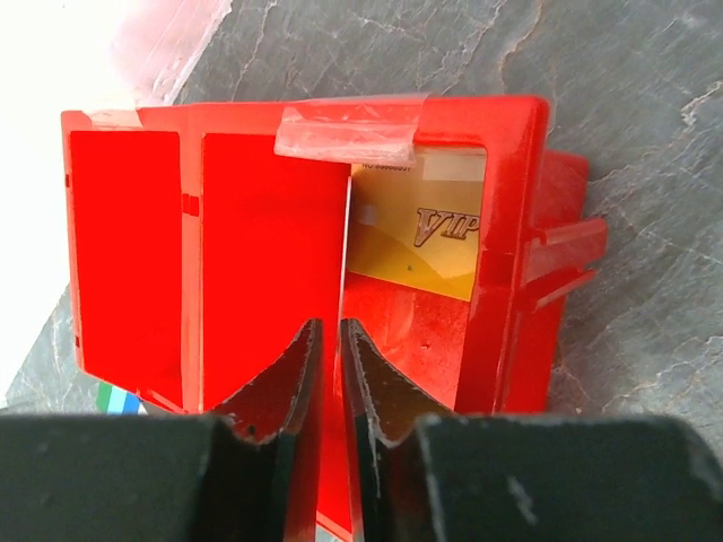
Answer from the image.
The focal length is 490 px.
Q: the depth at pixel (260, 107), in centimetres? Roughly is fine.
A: 14 cm.
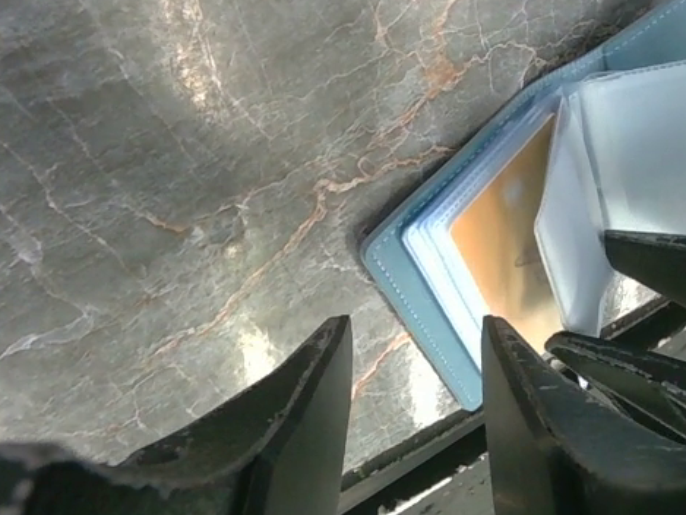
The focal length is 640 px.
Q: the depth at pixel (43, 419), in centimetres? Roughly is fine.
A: 16 cm.
